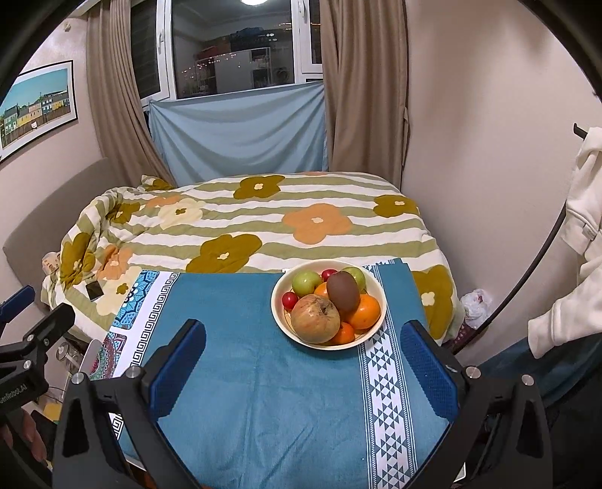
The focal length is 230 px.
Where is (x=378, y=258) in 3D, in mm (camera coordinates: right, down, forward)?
(268, 3, 776)

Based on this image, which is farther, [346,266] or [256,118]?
[256,118]

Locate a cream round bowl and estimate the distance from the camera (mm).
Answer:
(371,331), 340 mm

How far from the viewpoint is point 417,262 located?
73.5 cm

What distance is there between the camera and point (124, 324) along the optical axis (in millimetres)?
382

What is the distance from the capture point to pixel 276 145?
4.877ft

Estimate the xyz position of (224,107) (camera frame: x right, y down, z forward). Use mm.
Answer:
(-529, -1025, 1271)

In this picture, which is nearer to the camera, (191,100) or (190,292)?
(190,292)

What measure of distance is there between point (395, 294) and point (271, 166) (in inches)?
56.50

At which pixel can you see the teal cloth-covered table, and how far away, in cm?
(241, 376), 32.1 cm

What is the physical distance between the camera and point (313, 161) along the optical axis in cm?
158.4

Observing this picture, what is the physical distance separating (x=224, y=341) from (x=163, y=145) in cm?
168.3

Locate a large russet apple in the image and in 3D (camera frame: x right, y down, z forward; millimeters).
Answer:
(315,318), at (19, 82, 303)

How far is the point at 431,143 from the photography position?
0.970 m

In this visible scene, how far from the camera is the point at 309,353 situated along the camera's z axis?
13.80 inches

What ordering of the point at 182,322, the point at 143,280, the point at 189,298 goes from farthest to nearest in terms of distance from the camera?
the point at 143,280
the point at 189,298
the point at 182,322

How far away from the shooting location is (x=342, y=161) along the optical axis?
1.431 m

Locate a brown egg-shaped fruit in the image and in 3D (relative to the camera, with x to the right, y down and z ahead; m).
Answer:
(342, 290), at (0.062, 0.050, 0.342)

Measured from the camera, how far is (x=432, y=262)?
70.8 centimetres

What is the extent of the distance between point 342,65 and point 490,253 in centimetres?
122.9

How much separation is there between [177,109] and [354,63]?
121.9 cm
